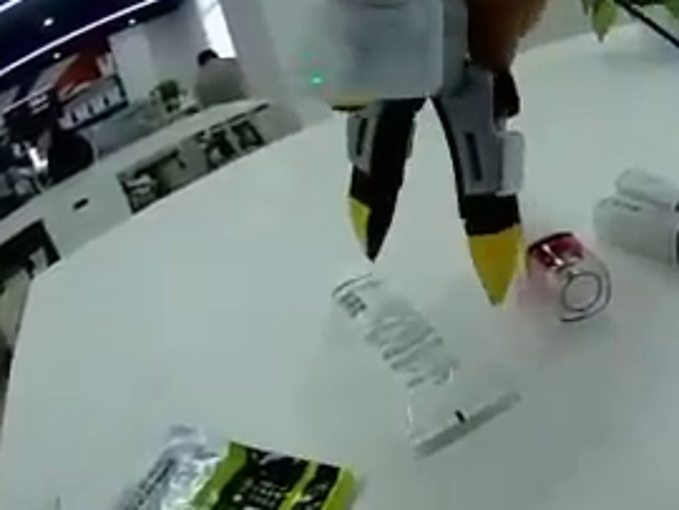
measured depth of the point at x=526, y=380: 273 mm.
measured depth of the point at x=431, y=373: 291 mm.
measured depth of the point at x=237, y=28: 2921 mm.
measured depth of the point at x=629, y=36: 1308 mm.
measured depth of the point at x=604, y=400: 238 mm.
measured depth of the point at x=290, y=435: 304 mm.
